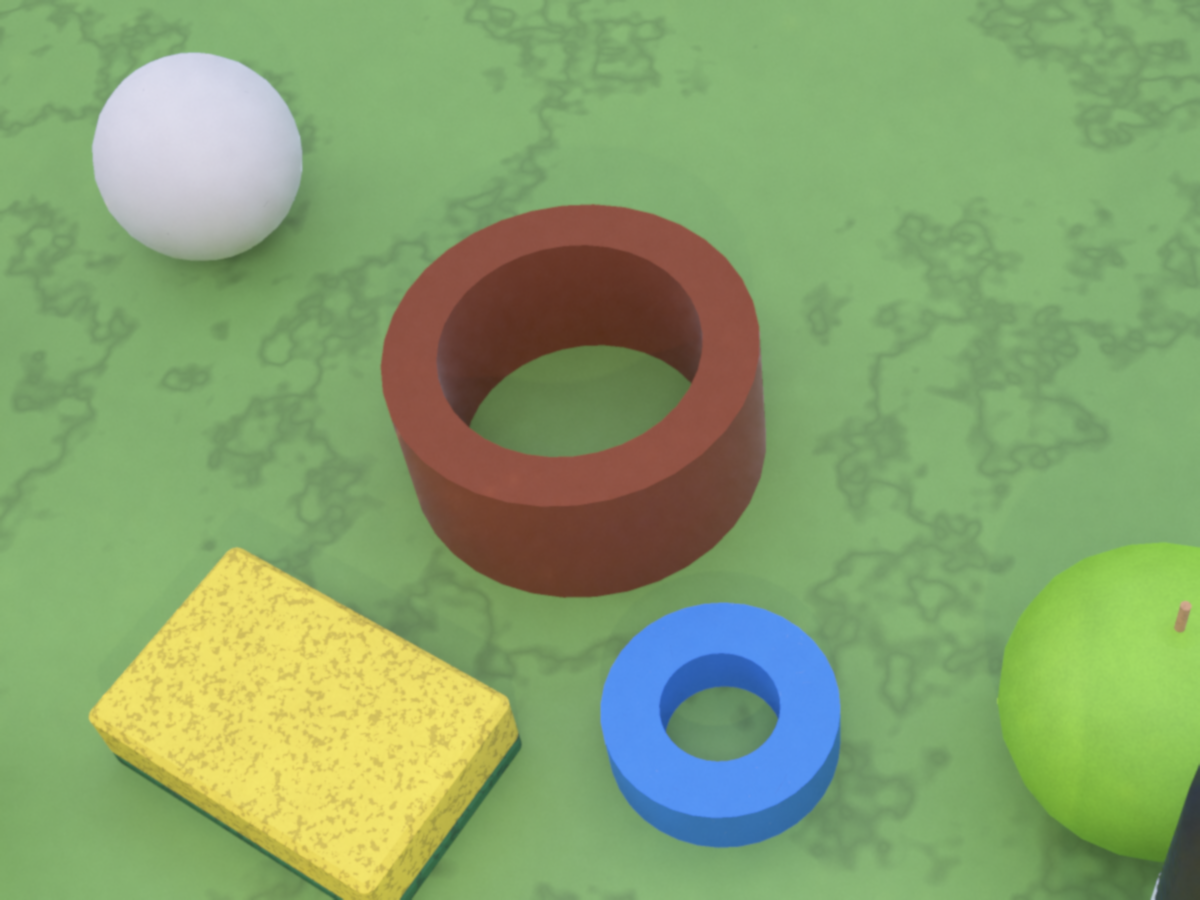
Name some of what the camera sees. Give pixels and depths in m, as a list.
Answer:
- sponge (309, 731): 0.503 m

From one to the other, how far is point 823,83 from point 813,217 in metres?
0.061

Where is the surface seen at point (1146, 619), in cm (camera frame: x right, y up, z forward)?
(12.8, -4.0, 44.5)

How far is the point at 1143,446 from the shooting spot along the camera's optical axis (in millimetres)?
558

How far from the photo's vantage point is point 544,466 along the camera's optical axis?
518 mm

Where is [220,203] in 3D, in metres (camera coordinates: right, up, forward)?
(-0.119, 0.077, 0.596)

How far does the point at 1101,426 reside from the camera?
0.563 meters

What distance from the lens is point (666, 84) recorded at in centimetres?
66.5

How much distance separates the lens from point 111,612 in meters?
0.563

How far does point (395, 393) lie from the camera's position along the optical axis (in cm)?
53.8

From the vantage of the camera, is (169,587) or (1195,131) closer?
(169,587)

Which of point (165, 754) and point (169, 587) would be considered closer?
point (165, 754)

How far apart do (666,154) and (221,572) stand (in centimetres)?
21.6

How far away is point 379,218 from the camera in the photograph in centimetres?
64.3

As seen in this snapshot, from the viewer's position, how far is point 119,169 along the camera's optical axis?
59.5 cm

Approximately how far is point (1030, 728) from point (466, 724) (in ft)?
0.474

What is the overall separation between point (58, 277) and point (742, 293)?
24.4 centimetres

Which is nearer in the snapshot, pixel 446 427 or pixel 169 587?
pixel 446 427
